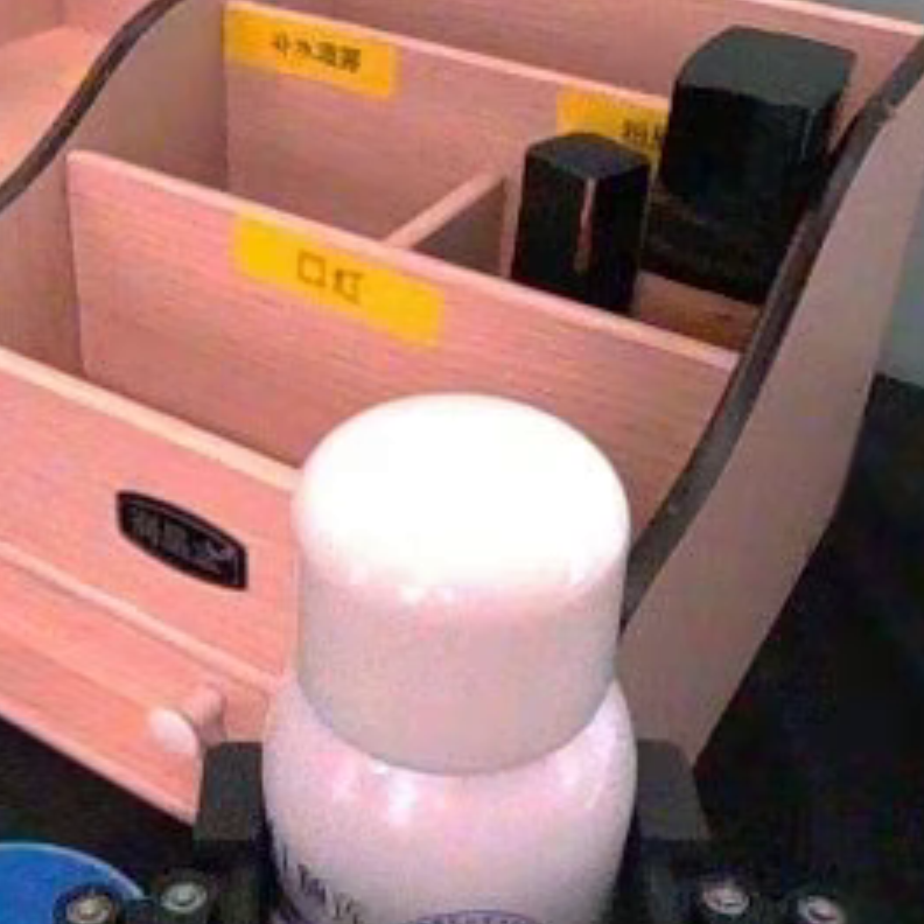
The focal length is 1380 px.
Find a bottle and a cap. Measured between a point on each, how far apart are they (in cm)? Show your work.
Bottle: pixel (446, 736), depth ≈ 13.0 cm
Cap: pixel (463, 519), depth ≈ 12.7 cm
Difference across the image ≈ 2.1 cm
Depth difference = 13.0 - 12.7 = 0.3 cm
Total distance = √(difference across the image² + depth difference²) = √(2.1² + 0.3²) = 2.1 cm
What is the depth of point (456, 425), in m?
0.14
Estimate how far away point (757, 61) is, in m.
0.25
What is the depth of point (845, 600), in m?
0.35
